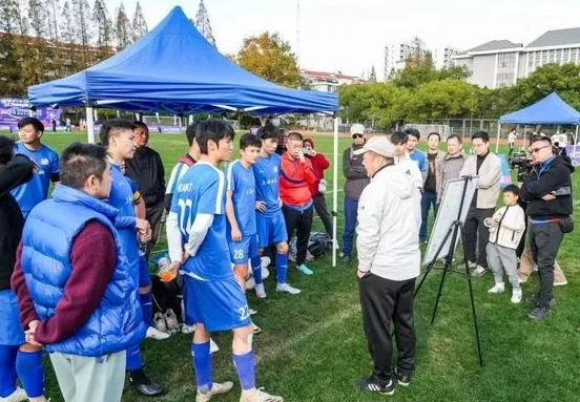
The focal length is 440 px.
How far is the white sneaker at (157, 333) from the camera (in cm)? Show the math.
Opposite edges: (146, 331), (170, 336)
Physical size across the view ≈ 24.2 cm
Size in pixels = √((170 − 146)² + (336 − 331)²) = 25 px
Distance from the camera = focal length × physical size / size in pixels = 440 × 24.2 / 25 = 425.9 cm
